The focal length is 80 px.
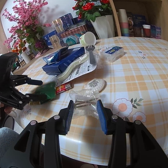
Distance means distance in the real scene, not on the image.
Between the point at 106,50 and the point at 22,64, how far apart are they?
142.3cm

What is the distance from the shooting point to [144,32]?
36.5 cm

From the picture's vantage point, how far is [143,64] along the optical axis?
185 millimetres

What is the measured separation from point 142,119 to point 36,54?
1.45 m

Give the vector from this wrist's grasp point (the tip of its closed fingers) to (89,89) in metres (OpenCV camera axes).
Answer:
(0.008, -0.024, 0.037)

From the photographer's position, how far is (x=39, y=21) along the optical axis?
0.73 metres

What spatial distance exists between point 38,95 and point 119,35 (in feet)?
1.83

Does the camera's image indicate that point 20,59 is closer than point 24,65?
No

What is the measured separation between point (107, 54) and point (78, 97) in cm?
17.3

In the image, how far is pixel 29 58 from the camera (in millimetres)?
1024

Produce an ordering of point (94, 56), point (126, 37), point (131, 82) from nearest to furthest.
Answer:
point (131, 82), point (94, 56), point (126, 37)

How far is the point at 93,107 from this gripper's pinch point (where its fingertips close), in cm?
1.4

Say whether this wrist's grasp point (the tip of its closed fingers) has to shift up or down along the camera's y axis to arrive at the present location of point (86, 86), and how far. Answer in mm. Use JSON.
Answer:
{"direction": "up", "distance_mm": 30}

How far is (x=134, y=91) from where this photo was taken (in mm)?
140

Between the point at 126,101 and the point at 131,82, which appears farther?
the point at 131,82

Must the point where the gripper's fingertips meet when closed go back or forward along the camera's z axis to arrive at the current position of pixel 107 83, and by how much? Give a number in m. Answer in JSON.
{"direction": "forward", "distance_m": 0.051}

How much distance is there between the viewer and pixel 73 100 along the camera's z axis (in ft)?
0.43

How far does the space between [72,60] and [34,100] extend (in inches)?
6.44

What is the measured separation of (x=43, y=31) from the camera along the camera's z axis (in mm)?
846

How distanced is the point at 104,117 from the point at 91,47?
206mm

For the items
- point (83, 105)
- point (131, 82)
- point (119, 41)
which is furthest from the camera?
point (119, 41)

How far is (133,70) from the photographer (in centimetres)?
18.3

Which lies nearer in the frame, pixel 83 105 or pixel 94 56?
pixel 83 105

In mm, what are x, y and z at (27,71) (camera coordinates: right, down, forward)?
(-452, -99, 514)

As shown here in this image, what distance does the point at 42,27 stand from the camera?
0.76 meters

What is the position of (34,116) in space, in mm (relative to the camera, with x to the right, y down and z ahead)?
(-131, 88, 170)

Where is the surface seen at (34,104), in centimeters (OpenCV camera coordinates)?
(-15.0, 6.3, 20.5)
